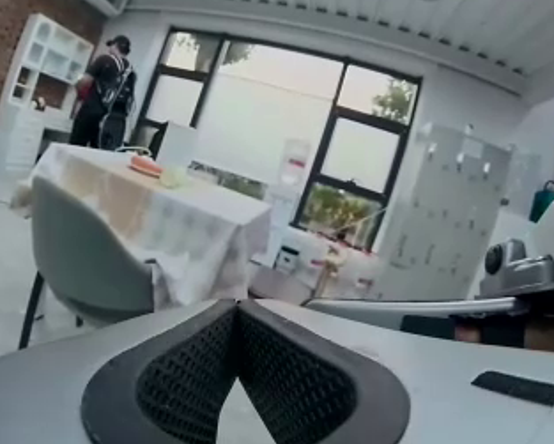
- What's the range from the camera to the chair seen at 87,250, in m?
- About 0.479 m.
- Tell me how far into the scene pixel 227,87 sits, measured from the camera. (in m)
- About 3.187 m.
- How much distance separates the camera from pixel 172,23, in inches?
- About 119.9 in.
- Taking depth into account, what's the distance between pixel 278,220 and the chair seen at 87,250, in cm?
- About 219.4 cm.
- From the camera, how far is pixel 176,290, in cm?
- About 59.8 cm.
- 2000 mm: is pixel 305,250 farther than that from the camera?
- Yes.
